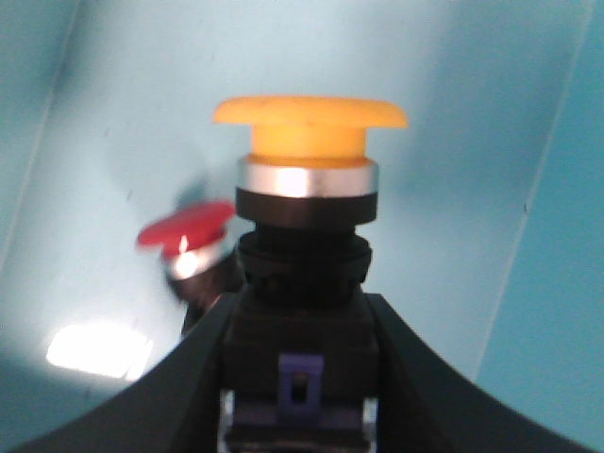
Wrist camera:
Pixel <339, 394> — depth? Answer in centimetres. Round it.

Maybe 9 centimetres.

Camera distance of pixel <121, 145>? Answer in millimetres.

Maybe 208 millimetres.

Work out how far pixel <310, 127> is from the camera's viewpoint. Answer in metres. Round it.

0.09 metres.

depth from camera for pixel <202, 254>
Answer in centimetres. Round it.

That's 17 centimetres.

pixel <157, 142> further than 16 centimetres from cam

yep

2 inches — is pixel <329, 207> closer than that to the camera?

nope

